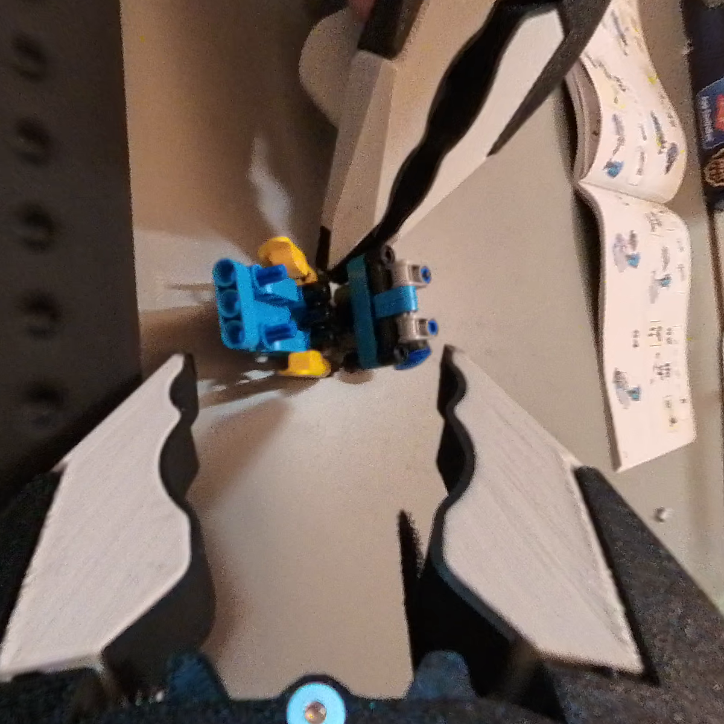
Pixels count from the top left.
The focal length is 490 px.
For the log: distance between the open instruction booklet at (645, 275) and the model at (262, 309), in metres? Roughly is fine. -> approximately 0.30m
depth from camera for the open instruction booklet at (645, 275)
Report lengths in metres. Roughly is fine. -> approximately 0.35m
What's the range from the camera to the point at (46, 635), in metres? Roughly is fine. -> approximately 0.06m
